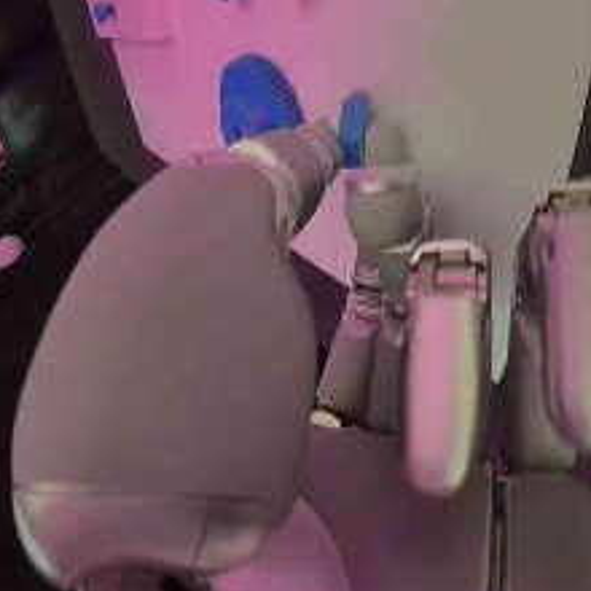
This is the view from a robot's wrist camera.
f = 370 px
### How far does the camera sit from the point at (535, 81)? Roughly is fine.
9 cm

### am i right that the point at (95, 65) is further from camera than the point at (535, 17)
Yes

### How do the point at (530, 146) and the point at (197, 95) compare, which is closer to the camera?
The point at (530, 146)

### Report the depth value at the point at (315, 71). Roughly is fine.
15 cm

